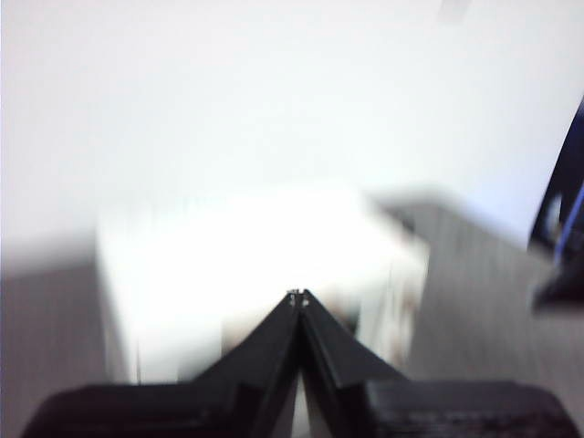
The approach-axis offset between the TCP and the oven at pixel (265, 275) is 0.279 m.
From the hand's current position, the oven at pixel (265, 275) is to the left.
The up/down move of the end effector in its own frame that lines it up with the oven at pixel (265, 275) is 0.135 m down.
